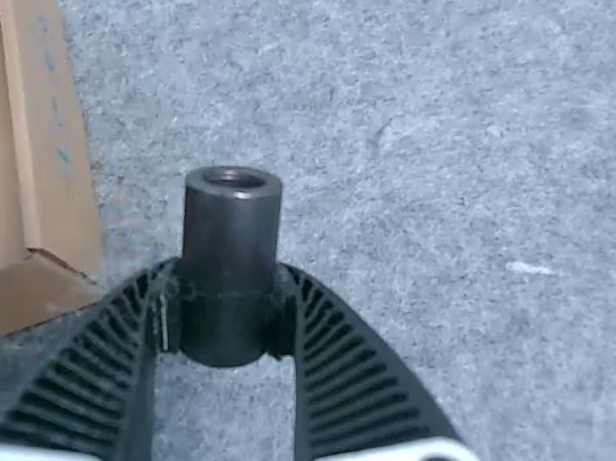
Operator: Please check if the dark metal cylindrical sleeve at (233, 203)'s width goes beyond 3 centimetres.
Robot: No.
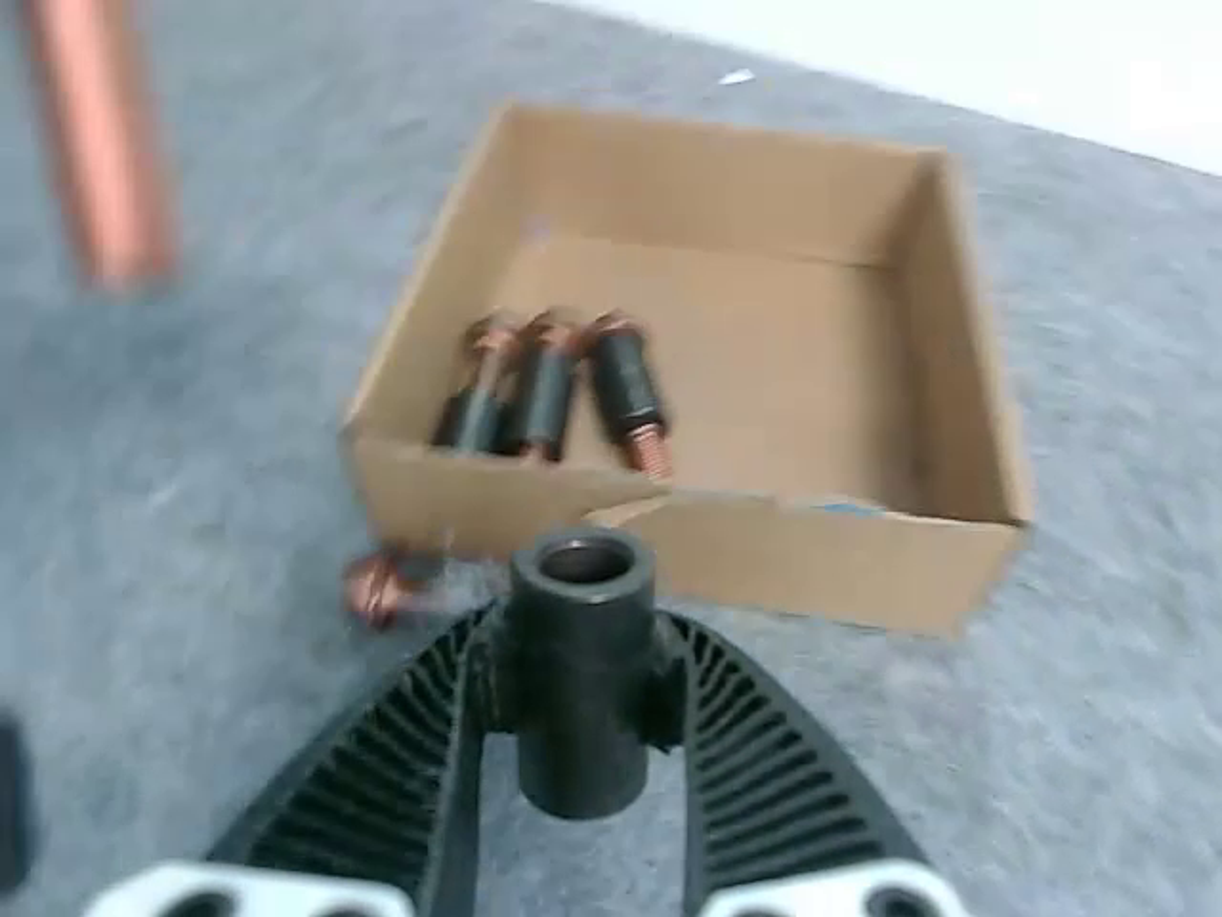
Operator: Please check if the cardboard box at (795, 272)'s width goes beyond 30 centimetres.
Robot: No.
